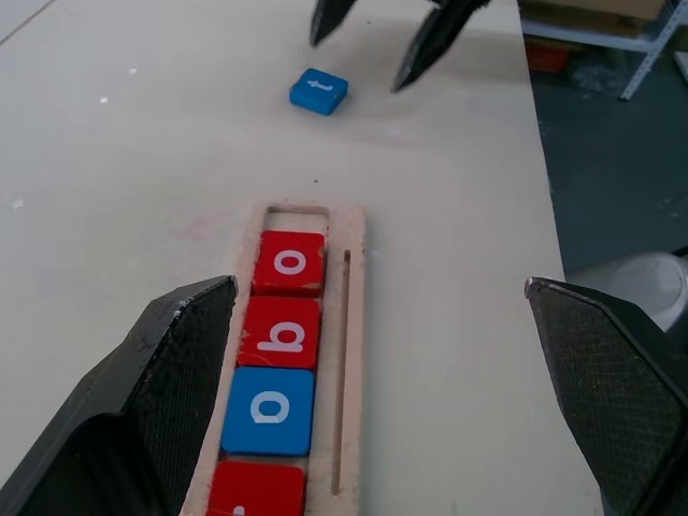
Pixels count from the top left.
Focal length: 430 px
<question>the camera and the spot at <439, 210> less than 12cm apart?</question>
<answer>no</answer>
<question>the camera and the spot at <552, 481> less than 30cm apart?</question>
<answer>yes</answer>
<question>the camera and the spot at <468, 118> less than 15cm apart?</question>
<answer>no</answer>
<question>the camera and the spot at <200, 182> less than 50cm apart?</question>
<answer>yes</answer>
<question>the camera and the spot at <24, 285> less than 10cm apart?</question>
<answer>no</answer>
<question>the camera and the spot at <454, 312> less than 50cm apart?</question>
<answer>yes</answer>
